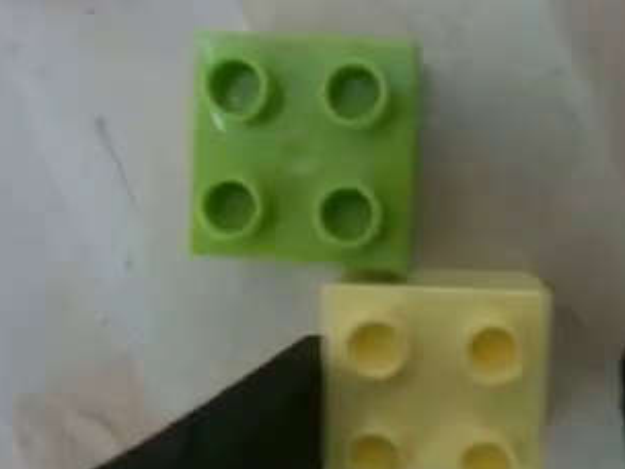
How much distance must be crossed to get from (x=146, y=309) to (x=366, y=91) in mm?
58

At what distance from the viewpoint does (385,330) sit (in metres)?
0.094

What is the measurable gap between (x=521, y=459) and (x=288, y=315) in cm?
4.6

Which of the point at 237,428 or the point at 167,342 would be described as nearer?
the point at 237,428

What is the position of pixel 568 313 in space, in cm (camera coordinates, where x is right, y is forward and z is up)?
(4.3, 10.6, -1.3)

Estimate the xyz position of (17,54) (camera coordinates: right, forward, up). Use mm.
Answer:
(-50, 124, 31)

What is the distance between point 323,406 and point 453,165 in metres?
0.044

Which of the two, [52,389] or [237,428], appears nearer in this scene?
[237,428]

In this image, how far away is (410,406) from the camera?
9.3cm

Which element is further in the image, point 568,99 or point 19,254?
point 19,254

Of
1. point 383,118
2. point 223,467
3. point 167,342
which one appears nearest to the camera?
point 223,467

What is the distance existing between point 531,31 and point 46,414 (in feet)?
0.356

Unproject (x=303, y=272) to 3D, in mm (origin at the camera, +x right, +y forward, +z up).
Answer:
(-1, 116, -7)

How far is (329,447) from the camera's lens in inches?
3.77

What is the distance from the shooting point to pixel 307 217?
0.094 m

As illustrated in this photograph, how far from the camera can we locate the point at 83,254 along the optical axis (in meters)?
0.124

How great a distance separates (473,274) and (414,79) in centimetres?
3.3

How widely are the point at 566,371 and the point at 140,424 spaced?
0.076m

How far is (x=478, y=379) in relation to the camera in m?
0.090

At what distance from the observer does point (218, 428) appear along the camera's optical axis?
74 millimetres

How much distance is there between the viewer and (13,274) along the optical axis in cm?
12.7

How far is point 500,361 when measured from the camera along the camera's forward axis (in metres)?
0.091

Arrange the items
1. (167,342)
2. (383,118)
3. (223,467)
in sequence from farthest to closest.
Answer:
1. (167,342)
2. (383,118)
3. (223,467)
